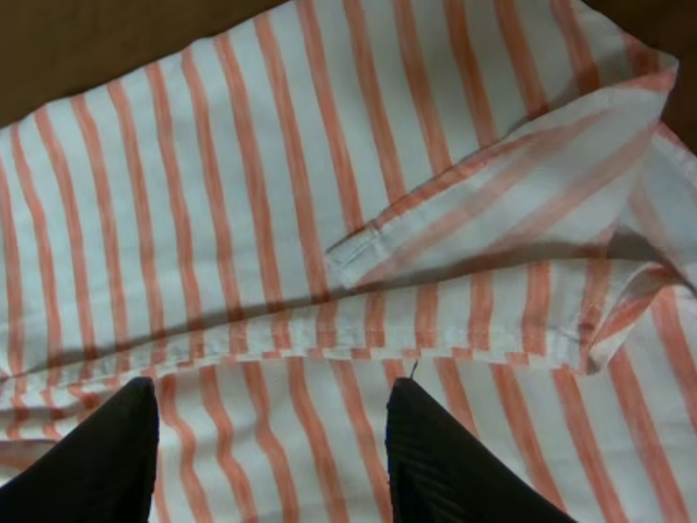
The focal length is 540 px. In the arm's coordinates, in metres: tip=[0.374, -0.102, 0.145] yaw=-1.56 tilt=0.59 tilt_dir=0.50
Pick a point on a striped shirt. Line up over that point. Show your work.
Striped shirt: pixel (385, 188)
Going straight down, the gripper lands at: (372, 332)
Error right in the image ≈ 0.005 m
Error up in the image ≈ 0.064 m
Image right, in the arm's axes = (cos(yaw), sin(yaw)) = (cos(-1.56), sin(-1.56)) = (0.011, -1.000)
Image up, in the arm's axes = (-sin(yaw), cos(yaw)) = (1.000, 0.011)
Move = error right · image right + error up · image up = 0.005 · (0.011, -1.000) + 0.064 · (1.000, 0.011) = (0.064, -0.004) m
Target = tip + move = (0.374, -0.102) + (0.064, -0.004) = (0.438, -0.106) m
Distance to move = √(0.064² + (-0.004)²) = 0.064 m
Already lined up (within 0.02 m)? 0.064 ≥ 0.02, so no
